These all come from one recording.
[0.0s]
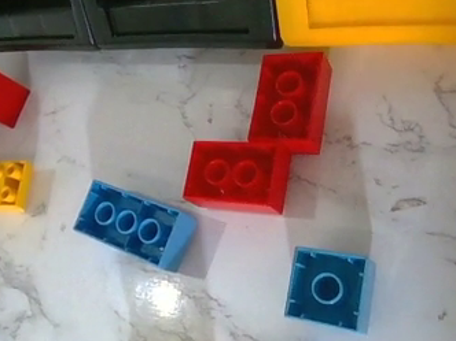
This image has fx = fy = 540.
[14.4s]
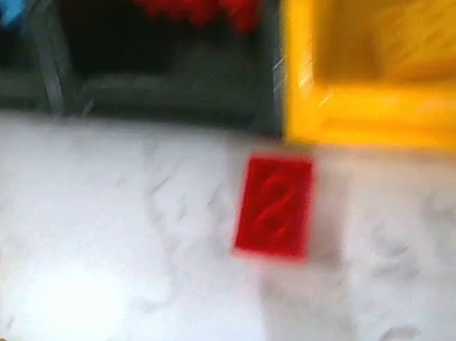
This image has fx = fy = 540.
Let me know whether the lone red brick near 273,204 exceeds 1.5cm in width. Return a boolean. true
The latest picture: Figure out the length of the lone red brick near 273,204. 4.8cm
